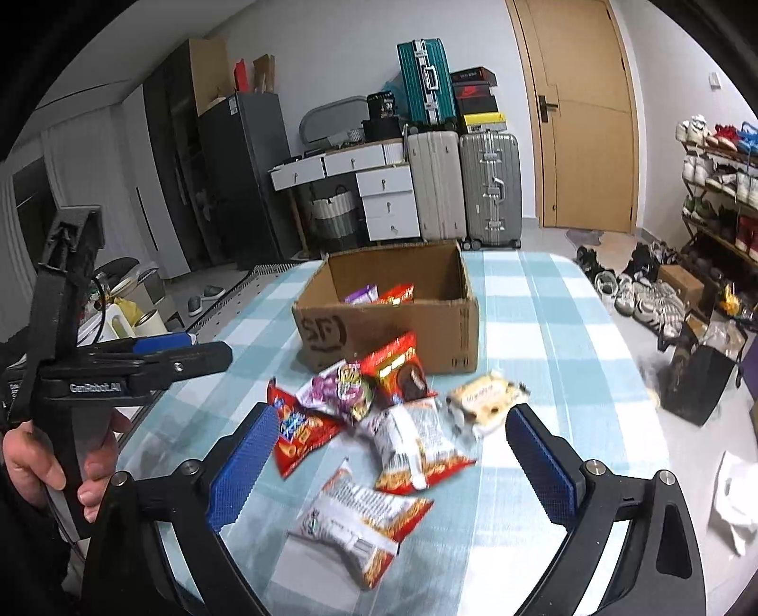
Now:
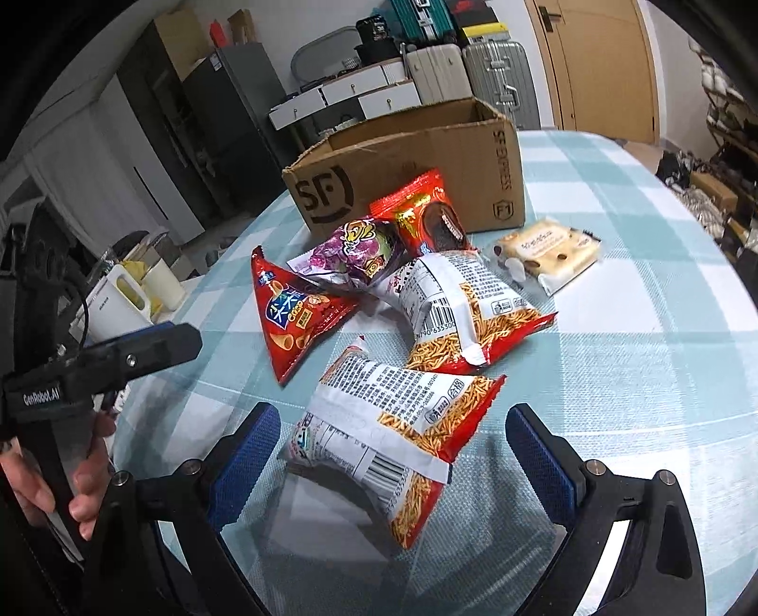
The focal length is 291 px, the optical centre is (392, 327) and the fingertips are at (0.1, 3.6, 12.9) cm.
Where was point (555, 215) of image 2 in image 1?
[503, 362]
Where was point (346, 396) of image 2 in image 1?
[341, 505]
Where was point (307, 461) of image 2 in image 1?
[313, 536]
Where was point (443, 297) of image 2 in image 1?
[402, 449]
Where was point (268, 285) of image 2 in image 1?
[280, 409]
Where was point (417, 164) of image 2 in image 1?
[397, 326]
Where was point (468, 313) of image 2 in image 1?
[418, 458]
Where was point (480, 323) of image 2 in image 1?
[424, 464]
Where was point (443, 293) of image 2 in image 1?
[403, 444]
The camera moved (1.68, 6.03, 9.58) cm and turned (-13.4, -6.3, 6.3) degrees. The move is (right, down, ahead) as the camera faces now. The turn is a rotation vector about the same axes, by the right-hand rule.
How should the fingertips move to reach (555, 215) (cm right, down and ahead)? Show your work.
In image 1: (503, 362)
Lens distortion: too large to triangulate
Estimated depth ≈ 25.2 cm
Right of the camera ≈ 17.1 cm
Down from the camera ≈ -11.7 cm
From the fingertips = (right, down, depth) − fingertips = (17.1, -11.7, 25.2) − (0.1, 3.6, 12.9) = (17.0, -15.3, 12.3) cm
Between the fingers? no
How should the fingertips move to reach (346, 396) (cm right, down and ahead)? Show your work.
In image 1: (341, 505)
Lens distortion: too large to triangulate
Estimated depth ≈ 12.9 cm
Right of the camera = (x − centre x) × depth ÷ focal length = (346 − 392) × 12.9 ÷ 291 = -2.0 cm
Down from the camera = (y − centre y) × depth ÷ focal length = (396 − 327) × 12.9 ÷ 291 = 3.1 cm
From the fingertips = (right, down, depth) − fingertips = (-2.0, 3.1, 12.9) − (0.1, 3.6, 12.9) = (-2.1, -0.5, 0.0) cm
Between the fingers? maybe
